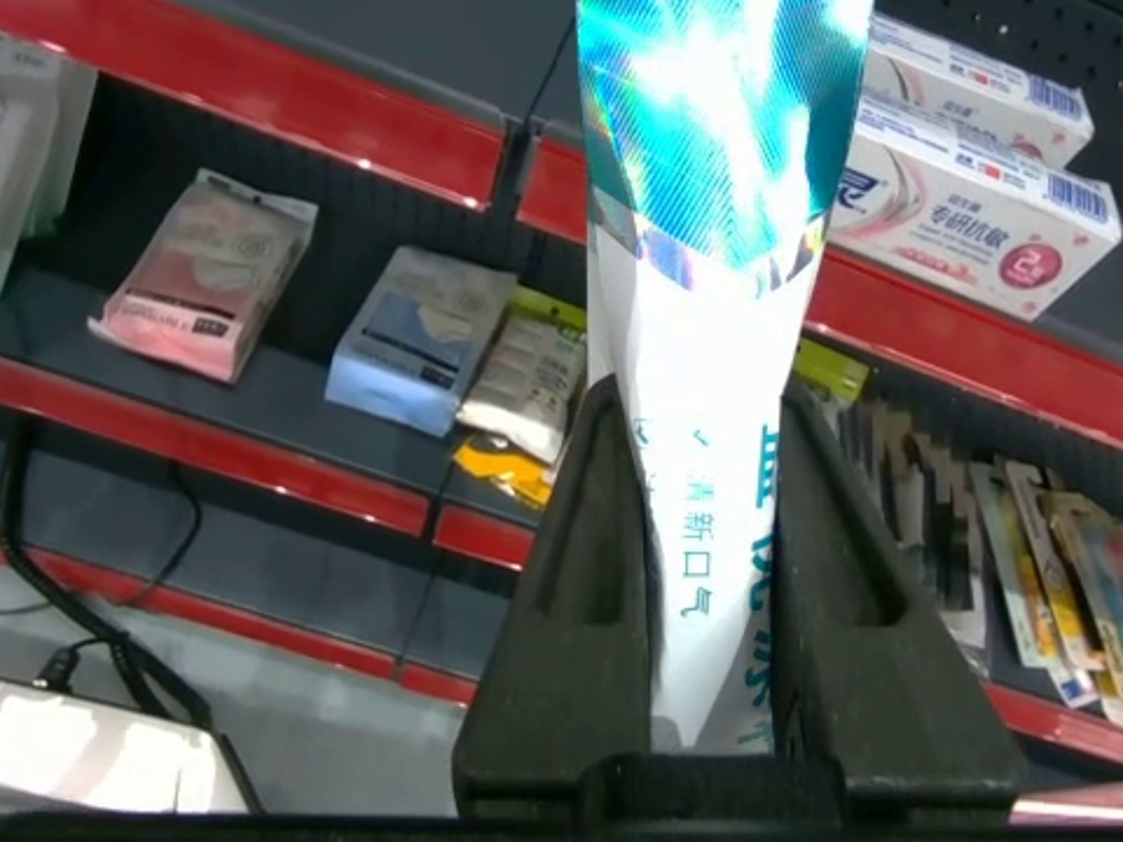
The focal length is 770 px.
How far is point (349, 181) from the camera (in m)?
0.826
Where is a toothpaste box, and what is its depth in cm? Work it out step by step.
Location: (955, 211)
Endpoints: (945, 285), (999, 148)
Span in the image = sqrt((999 - 945)**2 + (285 - 148)**2) = 147 px
Actual span ~ 6.7 cm
Depth = focal length * actual span / span in the image = 770 * 6.7 / 147 = 35.1 cm
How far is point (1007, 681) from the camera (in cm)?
77.1
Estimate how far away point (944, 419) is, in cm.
88.1
